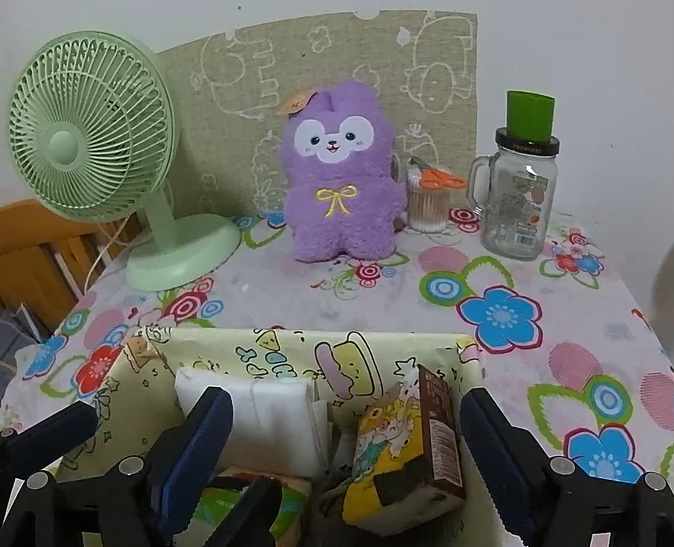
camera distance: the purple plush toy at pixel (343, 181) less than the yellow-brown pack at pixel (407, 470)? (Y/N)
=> N
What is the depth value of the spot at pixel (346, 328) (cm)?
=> 32.2 cm
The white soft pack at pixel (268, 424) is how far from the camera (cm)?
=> 17.8 cm
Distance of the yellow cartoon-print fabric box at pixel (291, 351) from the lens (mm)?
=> 183 mm
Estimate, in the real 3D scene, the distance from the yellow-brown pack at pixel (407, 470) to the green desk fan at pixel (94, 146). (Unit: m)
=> 0.351 m
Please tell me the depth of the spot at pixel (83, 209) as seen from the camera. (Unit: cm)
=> 31.0 cm
